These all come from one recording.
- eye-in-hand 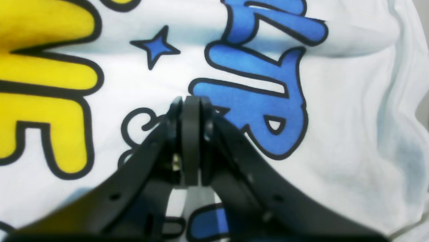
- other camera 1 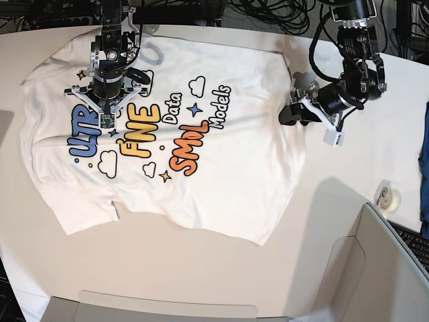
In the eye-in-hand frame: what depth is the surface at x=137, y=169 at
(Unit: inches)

2.9 in

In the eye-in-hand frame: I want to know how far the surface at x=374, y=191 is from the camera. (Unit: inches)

6.6 in

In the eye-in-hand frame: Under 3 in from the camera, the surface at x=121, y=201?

yes

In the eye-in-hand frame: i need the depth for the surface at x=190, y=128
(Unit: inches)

3.8 in

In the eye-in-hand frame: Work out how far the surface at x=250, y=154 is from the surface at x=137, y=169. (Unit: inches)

1.6 in

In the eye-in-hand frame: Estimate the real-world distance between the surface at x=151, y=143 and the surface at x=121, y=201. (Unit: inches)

1.2 in

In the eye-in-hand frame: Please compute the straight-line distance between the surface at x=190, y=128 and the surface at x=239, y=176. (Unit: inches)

1.4 in

